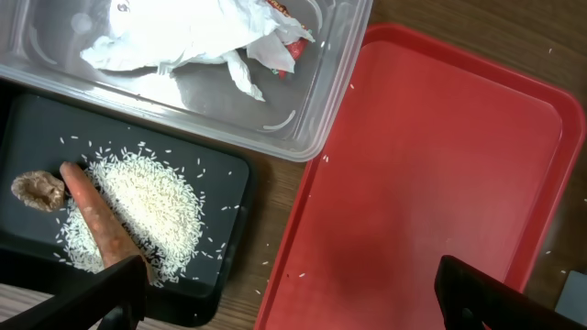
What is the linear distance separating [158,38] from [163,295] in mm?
270

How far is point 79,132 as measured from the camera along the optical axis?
30.4 cm

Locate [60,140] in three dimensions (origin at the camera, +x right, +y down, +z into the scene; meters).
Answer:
(-0.242, -0.026, 0.304)

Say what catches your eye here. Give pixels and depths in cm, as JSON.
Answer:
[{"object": "crumpled napkin", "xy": [183, 37], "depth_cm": 28.2}, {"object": "brown scrap", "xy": [38, 191], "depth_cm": 28.9}]

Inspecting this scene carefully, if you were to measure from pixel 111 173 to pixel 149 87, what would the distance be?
0.325 ft

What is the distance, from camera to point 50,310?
6.1 cm

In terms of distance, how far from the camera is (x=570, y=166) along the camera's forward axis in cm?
34.8

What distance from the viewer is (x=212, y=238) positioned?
0.33 meters

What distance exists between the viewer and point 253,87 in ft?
0.96

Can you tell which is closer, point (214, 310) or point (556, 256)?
point (214, 310)

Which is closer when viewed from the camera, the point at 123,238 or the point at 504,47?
the point at 123,238

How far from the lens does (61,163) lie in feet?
1.00

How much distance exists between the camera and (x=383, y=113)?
332mm

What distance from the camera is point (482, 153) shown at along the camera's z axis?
1.143 feet

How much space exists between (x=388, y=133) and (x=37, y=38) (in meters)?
0.37

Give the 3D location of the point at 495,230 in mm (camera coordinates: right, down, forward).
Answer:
(246, 79, 360)
